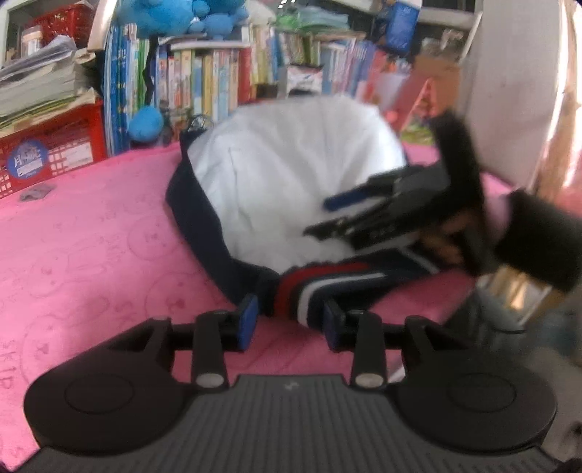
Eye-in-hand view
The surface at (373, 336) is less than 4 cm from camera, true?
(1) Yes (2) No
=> 2
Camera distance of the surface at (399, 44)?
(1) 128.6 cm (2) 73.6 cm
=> 2
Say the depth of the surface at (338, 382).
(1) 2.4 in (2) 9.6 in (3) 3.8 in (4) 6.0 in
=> 1
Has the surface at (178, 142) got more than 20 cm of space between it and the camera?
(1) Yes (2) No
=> 1
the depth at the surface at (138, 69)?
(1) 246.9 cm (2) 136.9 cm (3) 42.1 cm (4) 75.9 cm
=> 3
